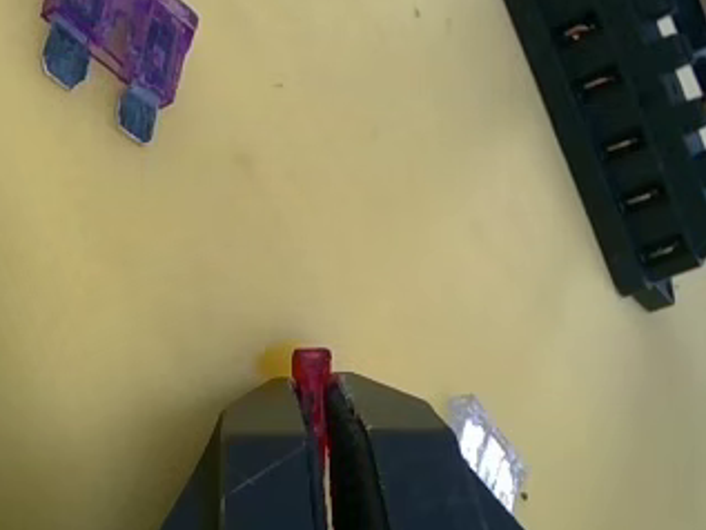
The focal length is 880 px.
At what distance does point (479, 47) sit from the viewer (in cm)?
22.5

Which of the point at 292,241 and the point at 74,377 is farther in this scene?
the point at 292,241

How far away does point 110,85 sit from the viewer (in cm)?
10.2

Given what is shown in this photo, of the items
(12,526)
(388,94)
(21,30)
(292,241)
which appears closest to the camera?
(12,526)

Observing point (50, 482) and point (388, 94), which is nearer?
point (50, 482)

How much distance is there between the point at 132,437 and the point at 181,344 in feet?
0.047

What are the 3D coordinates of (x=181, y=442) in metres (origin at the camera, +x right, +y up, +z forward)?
(-0.018, -0.019, 0.091)

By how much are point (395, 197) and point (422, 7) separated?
64mm

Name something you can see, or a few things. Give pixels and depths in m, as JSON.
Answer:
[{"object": "red fuse", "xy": [310, 370], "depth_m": 0.104}]

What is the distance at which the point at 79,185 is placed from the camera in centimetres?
9.2

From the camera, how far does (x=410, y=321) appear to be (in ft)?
0.471

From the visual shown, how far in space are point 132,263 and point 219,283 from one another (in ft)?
0.046

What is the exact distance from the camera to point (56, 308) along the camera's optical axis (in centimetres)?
8.4

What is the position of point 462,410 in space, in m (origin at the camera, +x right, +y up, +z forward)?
(0.017, -0.023, 0.141)

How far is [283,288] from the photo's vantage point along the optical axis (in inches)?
4.59

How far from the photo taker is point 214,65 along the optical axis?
0.121 metres

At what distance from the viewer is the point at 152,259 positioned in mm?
98
